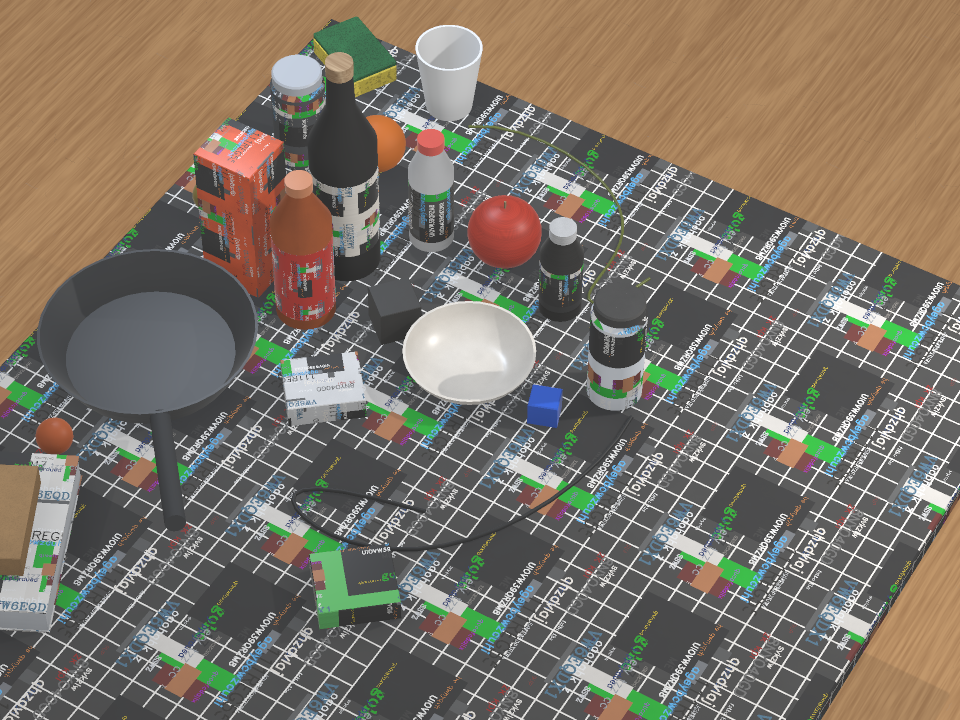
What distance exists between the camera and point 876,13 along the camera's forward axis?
4.672 m

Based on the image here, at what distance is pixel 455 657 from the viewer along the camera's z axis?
2800 millimetres

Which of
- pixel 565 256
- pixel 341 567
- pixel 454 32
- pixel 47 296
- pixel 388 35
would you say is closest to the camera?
pixel 341 567

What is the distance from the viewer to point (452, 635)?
2817 millimetres

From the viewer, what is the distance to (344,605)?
9.206 feet

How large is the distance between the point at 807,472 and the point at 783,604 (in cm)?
17.7

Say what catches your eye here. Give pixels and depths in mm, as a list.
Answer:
- bottle (431, 194): 3094 mm

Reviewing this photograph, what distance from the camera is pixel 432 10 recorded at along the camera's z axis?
4.669m

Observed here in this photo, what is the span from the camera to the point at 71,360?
10.002ft

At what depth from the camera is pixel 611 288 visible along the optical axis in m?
2.927

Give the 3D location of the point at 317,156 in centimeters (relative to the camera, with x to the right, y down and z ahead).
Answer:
(-17.5, -22.0, 300.0)

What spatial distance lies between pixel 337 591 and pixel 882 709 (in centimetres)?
119.0

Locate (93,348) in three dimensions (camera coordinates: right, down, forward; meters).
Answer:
(-0.425, -0.013, 3.060)

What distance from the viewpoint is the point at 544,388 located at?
2.991 m

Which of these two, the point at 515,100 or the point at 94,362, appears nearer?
the point at 94,362

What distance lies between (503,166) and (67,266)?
4.014ft

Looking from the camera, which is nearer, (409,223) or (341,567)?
(341,567)

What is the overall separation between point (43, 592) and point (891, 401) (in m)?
0.934
